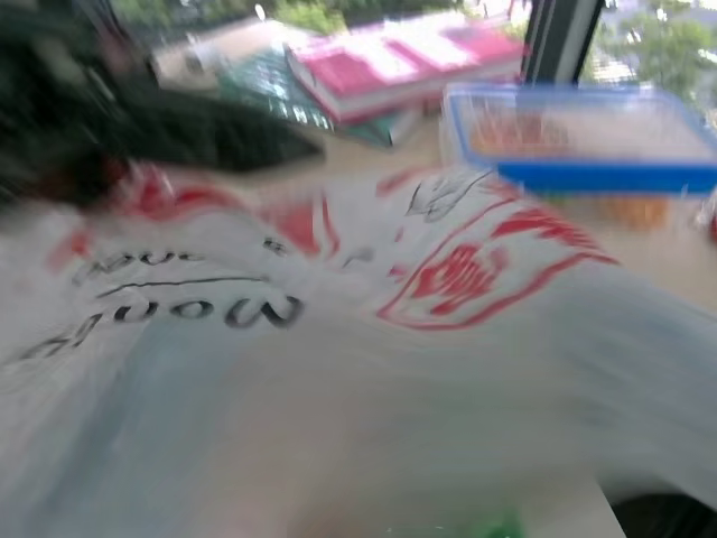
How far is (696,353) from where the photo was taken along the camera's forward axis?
0.155 meters

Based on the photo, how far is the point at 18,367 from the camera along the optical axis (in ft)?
0.587

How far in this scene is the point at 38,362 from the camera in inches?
7.07

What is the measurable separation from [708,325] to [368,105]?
0.399m

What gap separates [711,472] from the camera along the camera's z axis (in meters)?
0.140

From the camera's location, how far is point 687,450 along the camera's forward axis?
0.492 ft

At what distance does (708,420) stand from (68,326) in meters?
0.248

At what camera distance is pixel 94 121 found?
0.161 meters

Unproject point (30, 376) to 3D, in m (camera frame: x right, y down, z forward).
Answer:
(-0.130, 0.043, 0.176)

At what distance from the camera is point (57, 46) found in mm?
153

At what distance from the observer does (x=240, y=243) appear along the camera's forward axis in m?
0.209

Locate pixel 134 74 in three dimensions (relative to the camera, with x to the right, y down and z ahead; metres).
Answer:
(-0.080, -0.071, 0.160)

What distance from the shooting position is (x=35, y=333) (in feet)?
0.619

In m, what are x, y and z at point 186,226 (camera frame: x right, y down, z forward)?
(-0.079, -0.020, 0.210)
